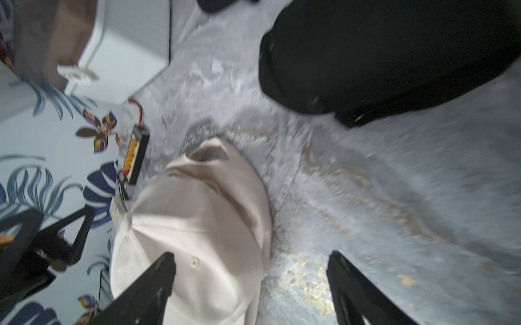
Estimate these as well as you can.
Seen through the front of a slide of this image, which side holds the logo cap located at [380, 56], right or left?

right

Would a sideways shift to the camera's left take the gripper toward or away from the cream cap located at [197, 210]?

toward

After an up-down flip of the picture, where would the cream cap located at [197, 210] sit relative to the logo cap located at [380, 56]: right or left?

left

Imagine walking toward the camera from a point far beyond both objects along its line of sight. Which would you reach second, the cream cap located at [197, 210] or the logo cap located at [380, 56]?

the logo cap

